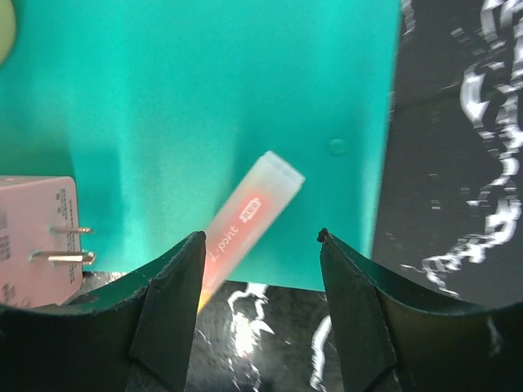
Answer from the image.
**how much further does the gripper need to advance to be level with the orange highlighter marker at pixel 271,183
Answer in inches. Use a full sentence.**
Moving straight along its axis, the tool tip reaches the level of the orange highlighter marker at pixel 271,183 after 0.7 inches.

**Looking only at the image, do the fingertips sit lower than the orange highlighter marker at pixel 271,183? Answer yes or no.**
Yes.

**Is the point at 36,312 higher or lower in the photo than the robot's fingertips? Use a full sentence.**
In the photo, the point at 36,312 appears lower than the robot's fingertips.

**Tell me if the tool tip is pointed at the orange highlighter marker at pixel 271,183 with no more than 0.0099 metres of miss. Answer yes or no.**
No

